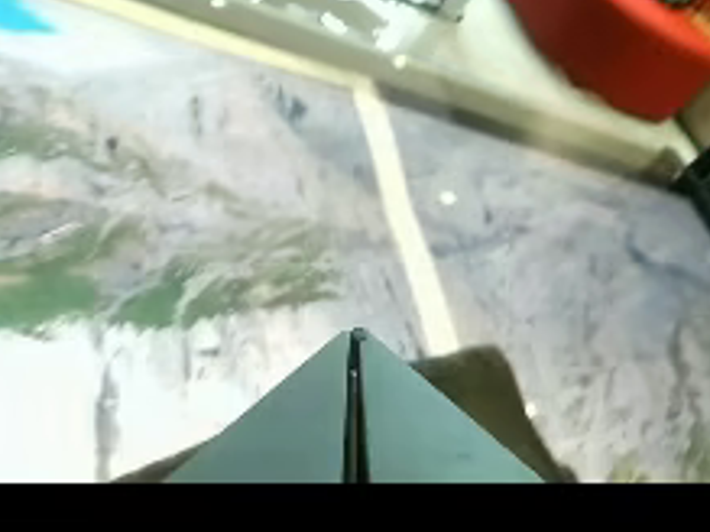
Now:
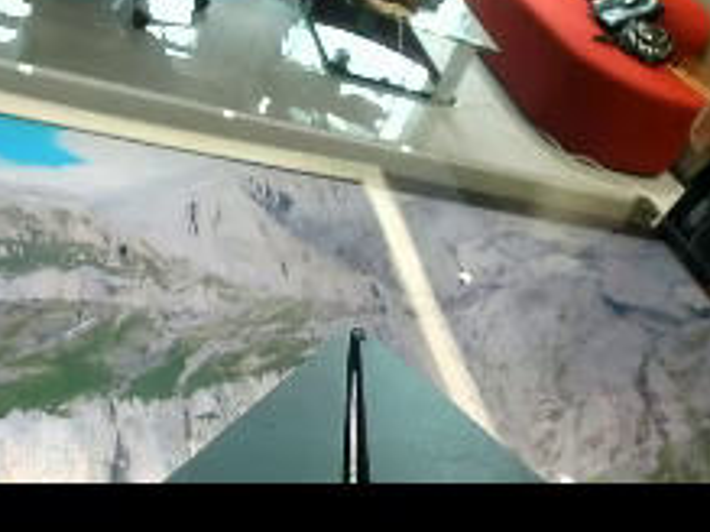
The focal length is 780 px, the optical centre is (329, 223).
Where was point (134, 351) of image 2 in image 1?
[125, 267]
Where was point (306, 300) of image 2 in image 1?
[322, 224]
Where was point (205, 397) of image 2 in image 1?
[208, 329]
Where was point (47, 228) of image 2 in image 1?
[20, 107]
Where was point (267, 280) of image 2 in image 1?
[279, 197]
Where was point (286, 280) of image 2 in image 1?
[300, 199]
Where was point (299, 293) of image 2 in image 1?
[315, 216]
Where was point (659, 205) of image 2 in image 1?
[684, 158]
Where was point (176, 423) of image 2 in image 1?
[174, 358]
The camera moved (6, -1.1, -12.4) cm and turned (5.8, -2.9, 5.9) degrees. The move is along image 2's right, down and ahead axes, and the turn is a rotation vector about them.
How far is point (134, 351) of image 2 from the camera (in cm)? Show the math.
Same point in image 1: (125, 267)
Lens distortion: small
Without the rotation = (125, 267) rotated by (-5.8, 2.9, -5.9) degrees = (174, 365)
Disparity in x = 174 - 134 = 40 px
Pixels from centre = 174 - 329 = -155 px
Depth = (focal length * move right - pixels from centre * move ahead) / disparity = (780 * 6 - (-155) * (-12.4)) / 40 = (4680 - 1922) / 40 = 2758 / 40 = 69.0 cm
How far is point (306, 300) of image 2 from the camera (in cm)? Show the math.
Same point in image 1: (322, 224)
Lens distortion: small
Without the rotation = (322, 224) rotated by (-5.8, 2.9, -5.9) degrees = (366, 302)
Disparity in x = 366 - 306 = 60 px
Pixels from centre = 366 - 329 = 37 px
Depth = (focal length * move right - pixels from centre * move ahead) / disparity = (780 * 6 - 37 * (-12.4)) / 60 = (4680 - (-458.8)) / 60 = 5138.8 / 60 = 85.6 cm
